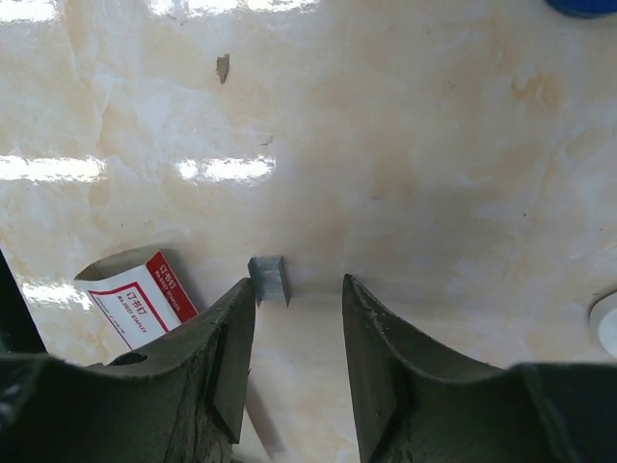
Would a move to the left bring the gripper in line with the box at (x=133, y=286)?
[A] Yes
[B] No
A
